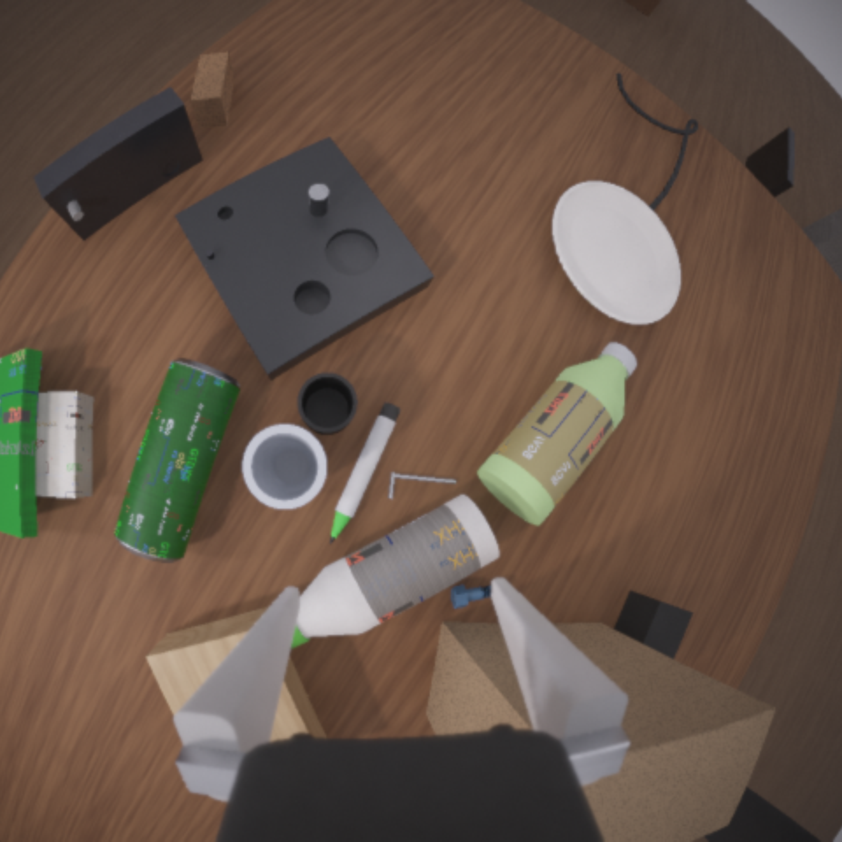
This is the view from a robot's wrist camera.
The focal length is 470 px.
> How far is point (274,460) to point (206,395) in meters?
0.073
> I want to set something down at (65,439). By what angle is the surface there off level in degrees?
2
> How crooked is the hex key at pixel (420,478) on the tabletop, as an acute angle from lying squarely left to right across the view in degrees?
6
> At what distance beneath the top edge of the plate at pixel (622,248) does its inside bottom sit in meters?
0.011
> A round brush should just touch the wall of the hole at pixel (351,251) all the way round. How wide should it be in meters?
0.040
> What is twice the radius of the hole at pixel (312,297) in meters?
0.027
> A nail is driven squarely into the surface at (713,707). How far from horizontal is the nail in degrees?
0
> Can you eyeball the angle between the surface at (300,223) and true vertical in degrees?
90
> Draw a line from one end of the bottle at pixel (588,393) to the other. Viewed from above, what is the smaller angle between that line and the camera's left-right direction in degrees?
46
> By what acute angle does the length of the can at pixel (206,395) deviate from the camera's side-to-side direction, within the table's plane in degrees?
71
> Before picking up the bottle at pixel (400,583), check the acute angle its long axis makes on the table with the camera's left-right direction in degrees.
28
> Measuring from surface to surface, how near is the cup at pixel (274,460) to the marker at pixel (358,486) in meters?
0.022
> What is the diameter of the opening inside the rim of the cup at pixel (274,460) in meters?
0.040
